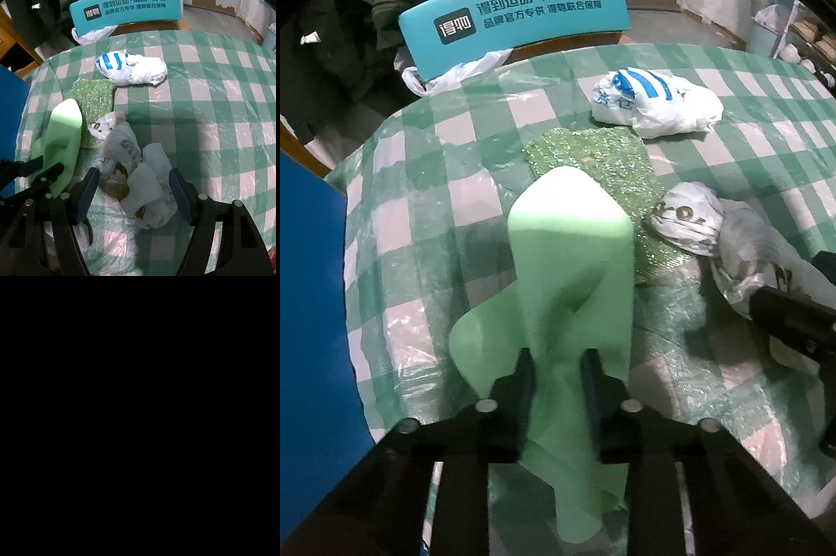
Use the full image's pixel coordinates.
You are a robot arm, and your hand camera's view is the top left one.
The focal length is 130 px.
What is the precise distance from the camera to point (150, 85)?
0.582 feet

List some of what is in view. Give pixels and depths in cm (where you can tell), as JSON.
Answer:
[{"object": "crumpled printed bag", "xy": [138, 176], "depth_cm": 11.2}, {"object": "foam sheet", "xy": [64, 131], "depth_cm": 15.8}, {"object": "teal box", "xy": [126, 15]}, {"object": "checked tablecloth", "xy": [223, 131], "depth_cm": 14.8}]

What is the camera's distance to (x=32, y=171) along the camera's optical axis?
12.9 cm

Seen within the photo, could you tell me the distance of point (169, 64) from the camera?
0.576ft

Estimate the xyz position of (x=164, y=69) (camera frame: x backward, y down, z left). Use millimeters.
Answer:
(-147, -87, -34)

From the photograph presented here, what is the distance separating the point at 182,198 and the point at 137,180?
44mm

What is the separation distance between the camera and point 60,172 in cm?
14.7

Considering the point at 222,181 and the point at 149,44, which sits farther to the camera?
the point at 149,44

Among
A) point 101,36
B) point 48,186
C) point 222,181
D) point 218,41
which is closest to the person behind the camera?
point 48,186

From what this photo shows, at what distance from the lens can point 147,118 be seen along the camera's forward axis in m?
0.169

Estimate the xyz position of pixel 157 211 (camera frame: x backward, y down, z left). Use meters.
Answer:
(-0.112, 0.071, -0.020)

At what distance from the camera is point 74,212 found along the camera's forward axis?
0.201 feet

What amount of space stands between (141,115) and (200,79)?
10.6cm

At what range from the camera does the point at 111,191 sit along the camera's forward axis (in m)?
0.152

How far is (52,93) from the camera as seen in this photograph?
7.58 inches

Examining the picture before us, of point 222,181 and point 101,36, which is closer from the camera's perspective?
point 222,181

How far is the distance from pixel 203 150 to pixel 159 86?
10.6 centimetres

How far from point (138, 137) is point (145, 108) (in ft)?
0.134
